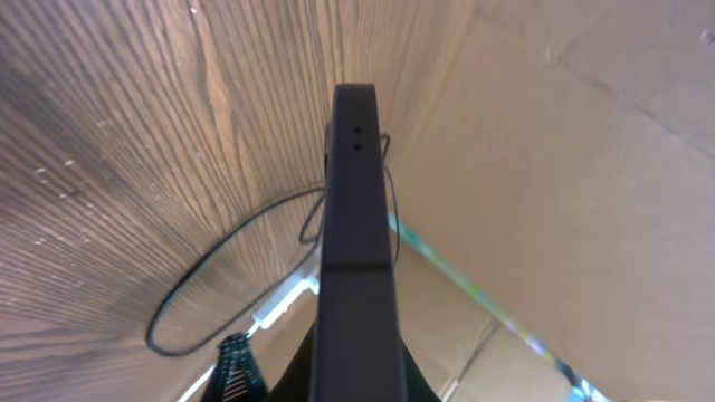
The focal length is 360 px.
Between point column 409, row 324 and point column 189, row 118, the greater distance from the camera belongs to point column 409, row 324.
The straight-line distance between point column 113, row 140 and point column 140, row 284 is 14.6 cm.
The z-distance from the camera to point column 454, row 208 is 84.7 cm.
